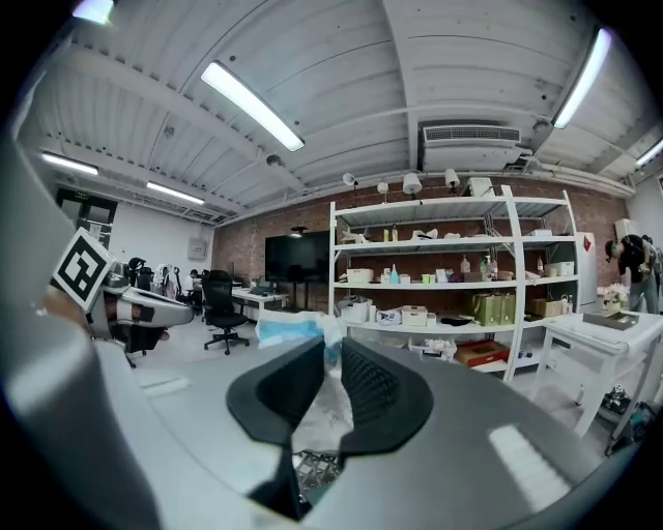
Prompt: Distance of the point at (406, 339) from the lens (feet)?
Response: 5.8 feet

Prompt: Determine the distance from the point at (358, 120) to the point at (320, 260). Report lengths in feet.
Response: 5.4 feet

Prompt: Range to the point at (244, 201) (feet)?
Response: 11.3 feet

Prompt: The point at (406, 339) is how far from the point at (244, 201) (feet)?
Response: 14.2 feet

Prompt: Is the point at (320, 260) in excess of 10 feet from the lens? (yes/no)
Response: no

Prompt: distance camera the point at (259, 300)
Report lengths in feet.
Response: 7.1 feet

